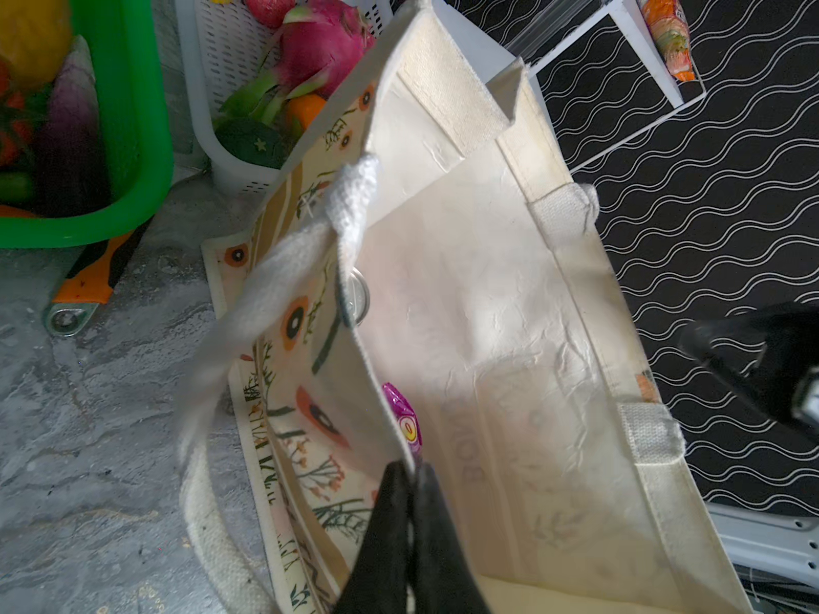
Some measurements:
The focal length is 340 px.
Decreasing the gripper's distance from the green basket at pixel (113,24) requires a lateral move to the left.
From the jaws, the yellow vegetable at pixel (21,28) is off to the left as seen in the photo.
